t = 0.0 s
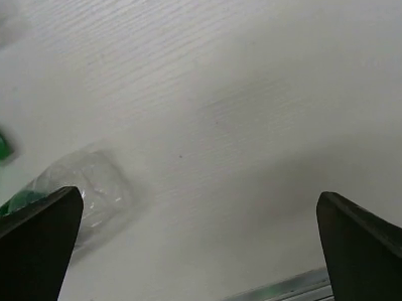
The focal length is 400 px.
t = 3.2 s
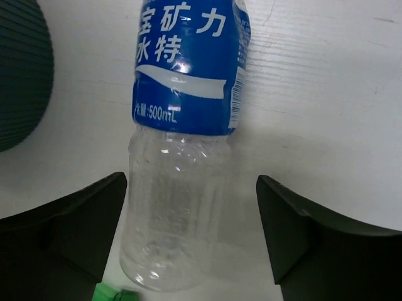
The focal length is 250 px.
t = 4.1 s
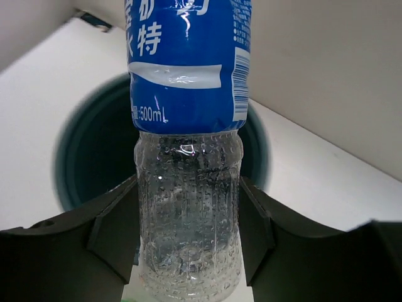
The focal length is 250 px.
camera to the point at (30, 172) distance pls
approximately 50.8 cm
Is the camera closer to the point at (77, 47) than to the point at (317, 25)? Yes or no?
no
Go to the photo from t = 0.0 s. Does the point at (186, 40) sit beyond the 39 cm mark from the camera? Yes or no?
no
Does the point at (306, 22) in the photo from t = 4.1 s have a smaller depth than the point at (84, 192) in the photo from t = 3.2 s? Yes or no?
no
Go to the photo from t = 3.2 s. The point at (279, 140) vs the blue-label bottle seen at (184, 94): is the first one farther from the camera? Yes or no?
yes
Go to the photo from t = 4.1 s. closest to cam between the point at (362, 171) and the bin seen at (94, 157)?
the bin seen at (94, 157)
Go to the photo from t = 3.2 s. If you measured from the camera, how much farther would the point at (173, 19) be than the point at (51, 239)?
approximately 3.2 cm
